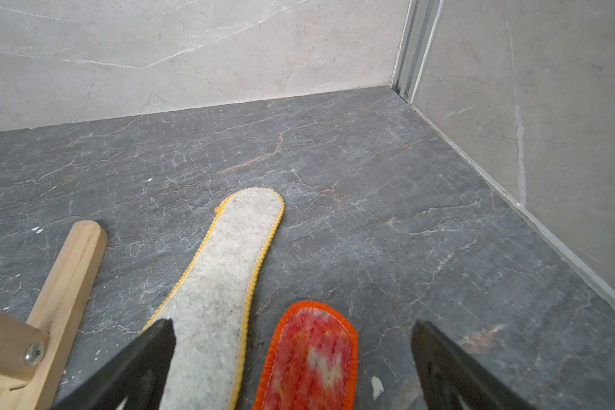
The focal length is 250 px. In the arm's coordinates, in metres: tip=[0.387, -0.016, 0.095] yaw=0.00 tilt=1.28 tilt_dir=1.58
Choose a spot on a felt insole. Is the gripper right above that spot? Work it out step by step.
Felt insole: at (221, 276)
Going straight down, the gripper lands at: (301, 382)
Error right in the picture ≈ -0.061 m
Error up in the picture ≈ 0.062 m
Picture right, in the arm's axes = (cos(yaw), sin(yaw)) = (cos(0.00), sin(0.00)) = (1.000, 0.000)
Picture up, in the arm's axes = (-sin(yaw), cos(yaw)) = (0.000, 1.000)
Move = error right × picture right + error up × picture up = -0.061 × (1.000, 0.000) + 0.062 × (0.000, 1.000) = (-0.061, 0.062) m
New position = tip + move = (0.387, -0.016) + (-0.061, 0.062) = (0.326, 0.046) m
Distance to move = √((-0.061)² + 0.062²) = 0.087 m
Lined up (within 0.02 m)? 0.087 ≥ 0.02, so no
